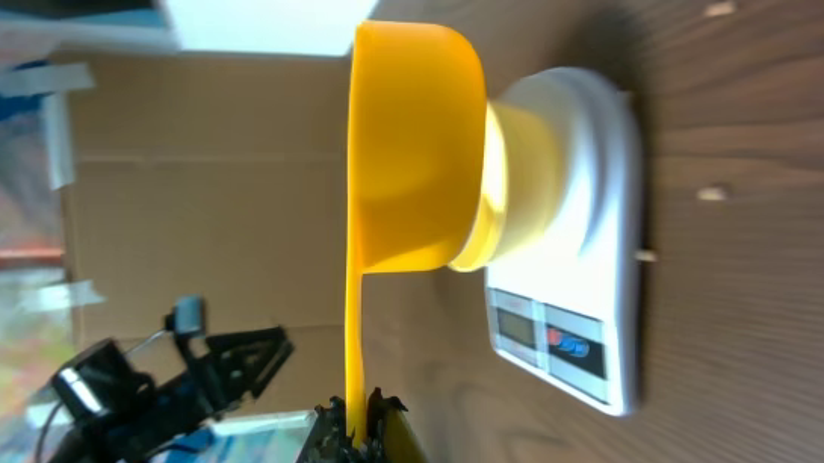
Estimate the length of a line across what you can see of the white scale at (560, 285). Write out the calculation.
Real span ≈ 21.5 cm
Edges: (559, 388), (568, 68)
Apparent span = √((568 − 559)² + (388 − 68)²) = 320 px
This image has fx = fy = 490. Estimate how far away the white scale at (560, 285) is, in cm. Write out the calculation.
Depth = focal length × real span ÷ apparent span = 490 × 21.5 ÷ 320 = 32.9 cm
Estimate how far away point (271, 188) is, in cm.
108.4
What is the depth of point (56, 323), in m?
1.024
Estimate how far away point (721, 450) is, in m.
0.245
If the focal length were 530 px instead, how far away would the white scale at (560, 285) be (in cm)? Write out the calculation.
Depth = focal length × real span ÷ apparent span = 530 × 21.5 ÷ 320 = 35.6 cm
